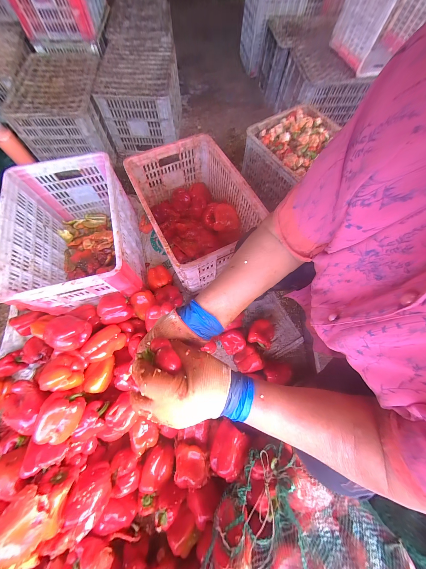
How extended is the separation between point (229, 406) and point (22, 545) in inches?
24.24

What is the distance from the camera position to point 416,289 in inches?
6.02

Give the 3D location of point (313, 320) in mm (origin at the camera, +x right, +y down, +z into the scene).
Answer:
(142, 50, 267)

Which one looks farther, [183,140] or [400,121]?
[183,140]

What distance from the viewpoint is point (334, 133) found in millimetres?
846

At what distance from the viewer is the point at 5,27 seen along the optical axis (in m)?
0.940

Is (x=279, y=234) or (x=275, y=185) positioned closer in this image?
(x=279, y=234)

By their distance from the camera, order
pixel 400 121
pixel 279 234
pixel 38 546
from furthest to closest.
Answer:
pixel 38 546
pixel 279 234
pixel 400 121

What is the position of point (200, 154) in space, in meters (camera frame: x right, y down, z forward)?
(-0.054, -0.554, 0.811)

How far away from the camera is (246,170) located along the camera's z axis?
2.978ft

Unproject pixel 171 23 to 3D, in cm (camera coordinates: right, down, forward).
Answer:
(-20.1, -127.3, 92.9)

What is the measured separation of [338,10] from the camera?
1250 millimetres

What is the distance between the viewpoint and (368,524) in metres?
0.417

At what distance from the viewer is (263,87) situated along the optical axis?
1.297 meters

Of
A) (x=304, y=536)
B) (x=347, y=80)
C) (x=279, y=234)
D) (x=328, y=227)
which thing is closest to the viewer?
(x=328, y=227)

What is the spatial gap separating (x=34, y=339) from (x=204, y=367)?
0.739m

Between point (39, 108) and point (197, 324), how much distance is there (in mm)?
1174

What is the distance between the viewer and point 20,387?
1.697 ft

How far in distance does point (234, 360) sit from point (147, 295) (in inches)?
16.06

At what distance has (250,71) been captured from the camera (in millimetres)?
1382

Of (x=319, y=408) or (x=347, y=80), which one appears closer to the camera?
(x=319, y=408)

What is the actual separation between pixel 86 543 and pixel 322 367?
81.9 centimetres

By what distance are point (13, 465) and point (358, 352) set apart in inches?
32.79
